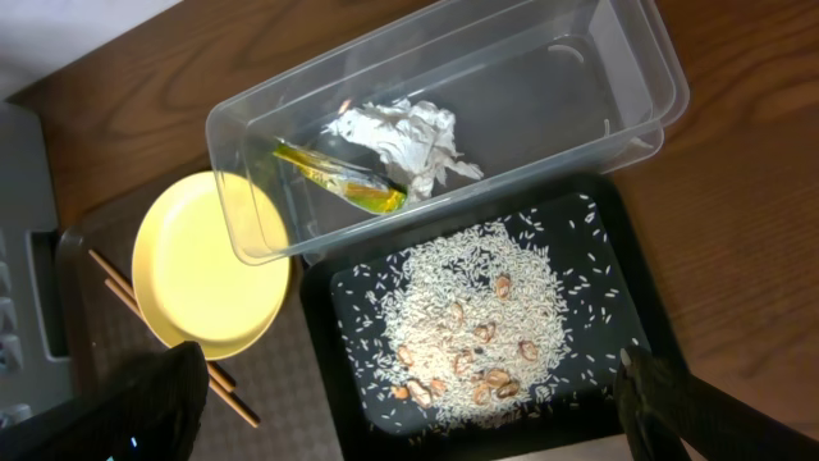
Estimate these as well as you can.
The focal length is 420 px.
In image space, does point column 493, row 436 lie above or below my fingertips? below
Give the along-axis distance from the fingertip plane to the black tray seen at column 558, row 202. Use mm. 254
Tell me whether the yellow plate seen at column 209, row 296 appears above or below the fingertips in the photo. above
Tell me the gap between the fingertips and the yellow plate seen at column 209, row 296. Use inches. 15.4
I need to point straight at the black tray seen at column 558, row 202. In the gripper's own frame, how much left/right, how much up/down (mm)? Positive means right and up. (126, -53)
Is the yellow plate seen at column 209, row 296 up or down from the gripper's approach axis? down
